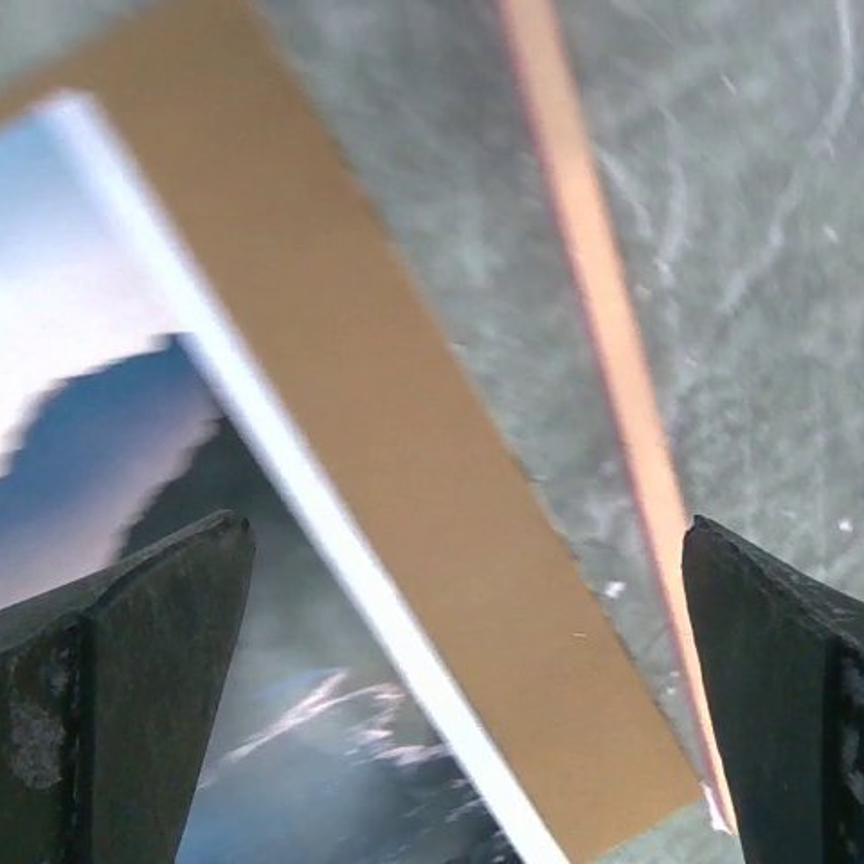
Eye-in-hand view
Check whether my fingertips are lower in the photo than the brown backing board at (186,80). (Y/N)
Y
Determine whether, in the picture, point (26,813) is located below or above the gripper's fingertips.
below
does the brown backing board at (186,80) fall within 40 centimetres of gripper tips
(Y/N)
Y
